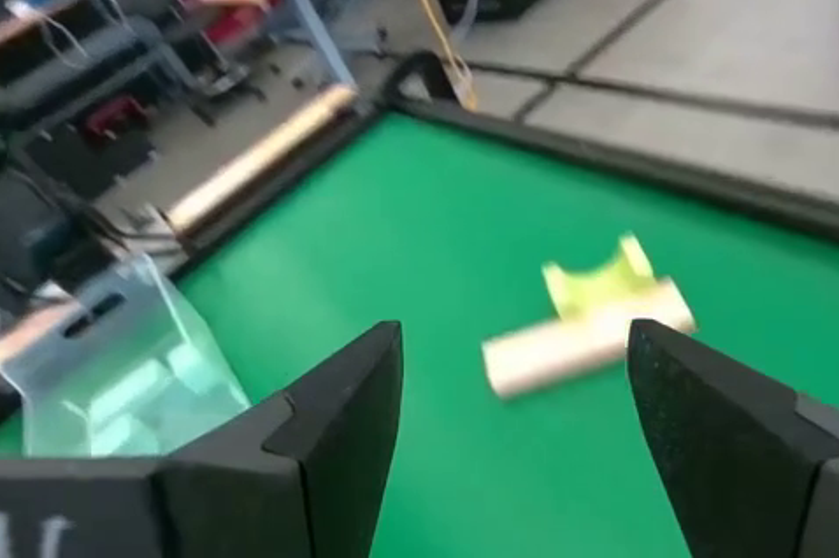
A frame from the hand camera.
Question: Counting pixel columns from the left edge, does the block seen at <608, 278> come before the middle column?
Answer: No.

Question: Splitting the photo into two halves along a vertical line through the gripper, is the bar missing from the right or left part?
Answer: Left.

